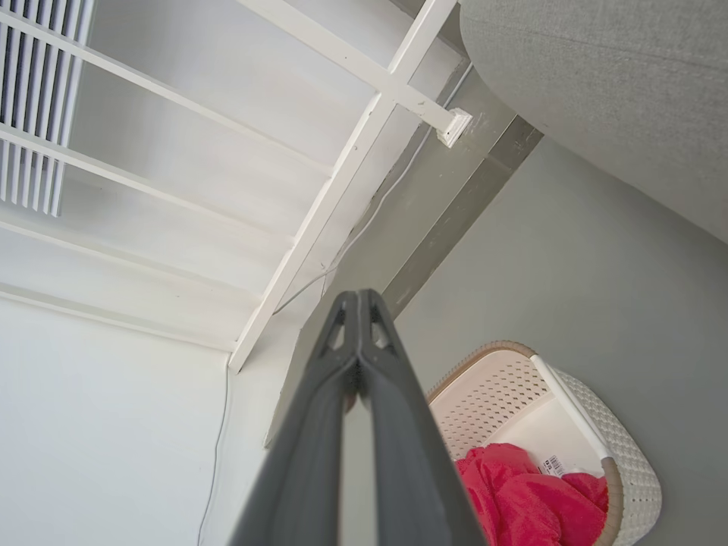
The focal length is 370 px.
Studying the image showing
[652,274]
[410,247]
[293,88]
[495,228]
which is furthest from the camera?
[293,88]

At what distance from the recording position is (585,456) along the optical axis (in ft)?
1.413

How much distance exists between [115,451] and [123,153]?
0.755 metres

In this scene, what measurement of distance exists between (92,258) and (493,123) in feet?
3.181

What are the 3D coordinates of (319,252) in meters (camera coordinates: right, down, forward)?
(-0.138, -0.062, 1.146)

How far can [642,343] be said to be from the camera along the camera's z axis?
1.406ft

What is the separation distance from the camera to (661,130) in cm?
20.4

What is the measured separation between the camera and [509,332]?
58.6cm

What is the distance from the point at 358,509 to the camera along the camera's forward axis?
2.386 ft

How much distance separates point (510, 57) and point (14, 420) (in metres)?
1.176

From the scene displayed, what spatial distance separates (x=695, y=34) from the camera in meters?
0.166

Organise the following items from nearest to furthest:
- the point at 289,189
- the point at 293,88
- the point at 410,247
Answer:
the point at 410,247 < the point at 293,88 < the point at 289,189

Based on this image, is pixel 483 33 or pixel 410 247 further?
pixel 410 247

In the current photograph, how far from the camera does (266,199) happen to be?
102.9 centimetres

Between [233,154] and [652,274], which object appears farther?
[233,154]

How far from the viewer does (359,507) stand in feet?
2.383

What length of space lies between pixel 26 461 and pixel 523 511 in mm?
1063

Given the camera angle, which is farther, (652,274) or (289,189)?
(289,189)

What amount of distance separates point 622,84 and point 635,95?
0.011m

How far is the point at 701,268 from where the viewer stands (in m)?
0.402

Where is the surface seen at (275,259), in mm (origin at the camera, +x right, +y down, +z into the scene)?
(-269, -40, 1118)

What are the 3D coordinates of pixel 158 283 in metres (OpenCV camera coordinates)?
(-0.552, 0.028, 0.964)

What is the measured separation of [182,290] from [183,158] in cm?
35.1
